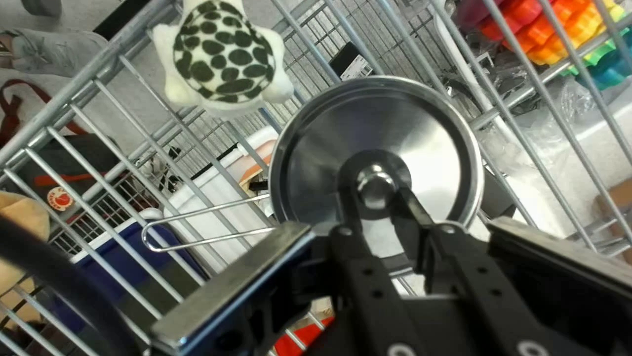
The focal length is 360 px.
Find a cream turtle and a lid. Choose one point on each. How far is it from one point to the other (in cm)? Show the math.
Cream turtle: at (224, 57), depth ≈ 15.7 cm
Lid: at (378, 130), depth ≈ 17.2 cm
Difference in the image plane ≈ 7.5 cm
Depth difference = 17.2 - 15.7 = 1.5 cm
Straight-line distance = √(difference in the image plane² + depth difference²) = √(7.5² + 1.5²) = 7.6 cm
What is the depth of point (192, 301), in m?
0.092
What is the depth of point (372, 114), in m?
0.171
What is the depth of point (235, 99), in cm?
16.4
